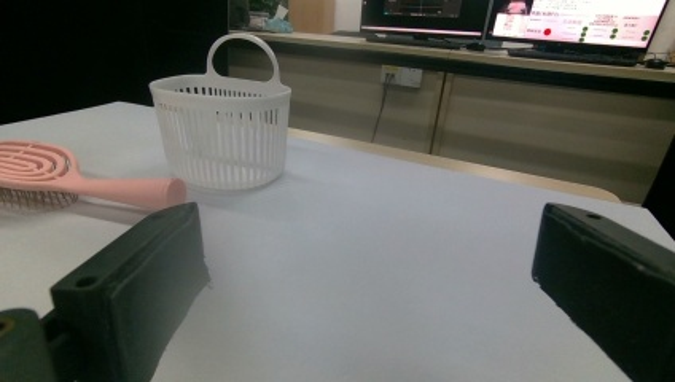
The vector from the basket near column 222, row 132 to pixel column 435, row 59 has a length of 1.3 metres.
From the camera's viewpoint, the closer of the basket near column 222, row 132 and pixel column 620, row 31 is the basket near column 222, row 132.
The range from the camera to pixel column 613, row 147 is 1.3 metres.
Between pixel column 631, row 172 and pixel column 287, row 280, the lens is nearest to pixel column 287, row 280.
